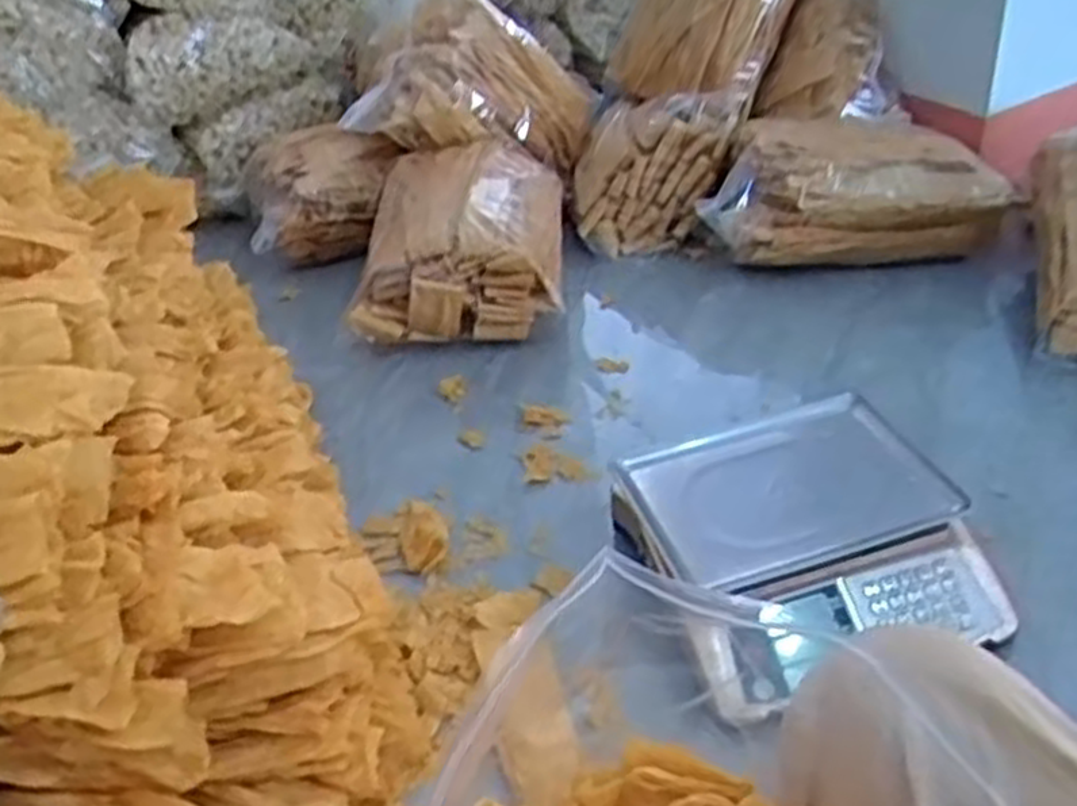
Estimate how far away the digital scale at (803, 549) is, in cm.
107.3
